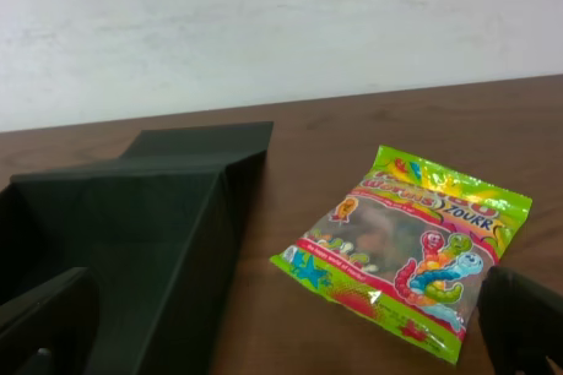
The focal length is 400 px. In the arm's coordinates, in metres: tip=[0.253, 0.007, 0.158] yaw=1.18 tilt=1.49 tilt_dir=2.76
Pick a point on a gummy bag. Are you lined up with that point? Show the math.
Gummy bag: at (398, 254)
Where the gripper would land if lowered straight down: below the picture
Gap right in the picture ~ 0.061 m
Gap up in the picture ~ 0.152 m
Picture right, in the arm's axes = (cos(yaw), sin(yaw)) = (cos(1.18), sin(1.18)) = (0.381, 0.925)
Picture up, in the arm's axes = (-sin(yaw), cos(yaw)) = (-0.925, 0.381)
Move = gap right * picture right + gap up * picture up = 0.061 * (0.381, 0.925) + 0.152 * (-0.925, 0.381) = (-0.117, 0.114) m
Goal = tip + move = (0.253, 0.007) + (-0.117, 0.114) = (0.136, 0.121) m
Distance to move = sqrt((-0.117)**2 + 0.114**2) = 0.163 m
Lined up (within 0.02 m)? 0.163 >= 0.02, so no
